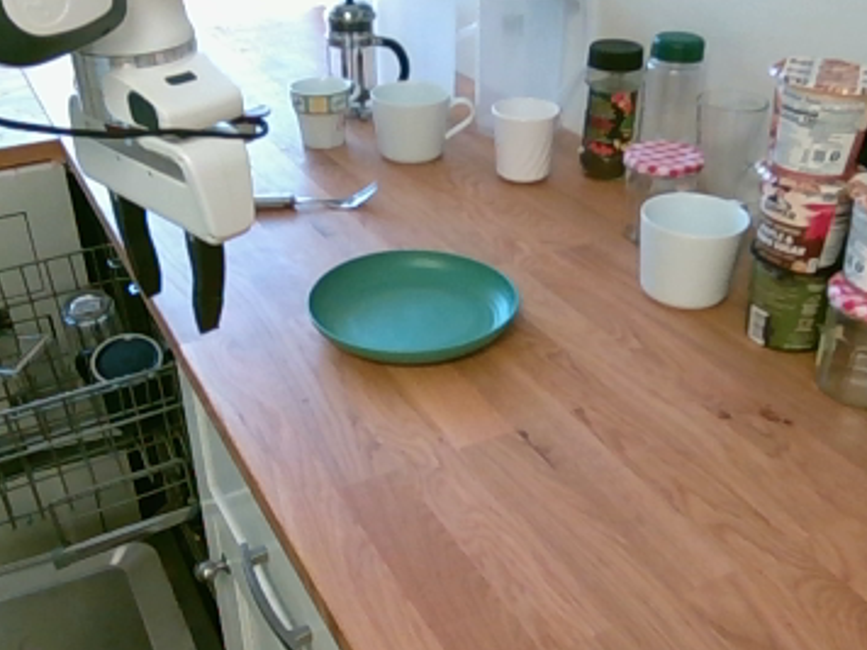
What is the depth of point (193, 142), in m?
0.634
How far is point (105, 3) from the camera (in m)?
0.582
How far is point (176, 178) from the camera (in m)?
0.664
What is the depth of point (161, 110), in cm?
61.7
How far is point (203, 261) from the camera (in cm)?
70.8
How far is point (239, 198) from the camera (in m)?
0.661
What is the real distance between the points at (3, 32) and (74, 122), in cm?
20.3
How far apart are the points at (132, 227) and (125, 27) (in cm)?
19.1
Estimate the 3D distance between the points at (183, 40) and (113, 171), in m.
0.135
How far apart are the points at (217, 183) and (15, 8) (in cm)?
16.1
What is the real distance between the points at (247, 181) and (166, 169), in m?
0.062
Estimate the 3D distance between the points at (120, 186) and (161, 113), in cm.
13.7
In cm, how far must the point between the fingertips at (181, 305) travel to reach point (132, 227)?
7.4
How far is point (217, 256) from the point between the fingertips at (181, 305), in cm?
8.6
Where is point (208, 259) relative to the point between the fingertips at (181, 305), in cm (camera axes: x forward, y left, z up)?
-7.1, -4.0, 3.1
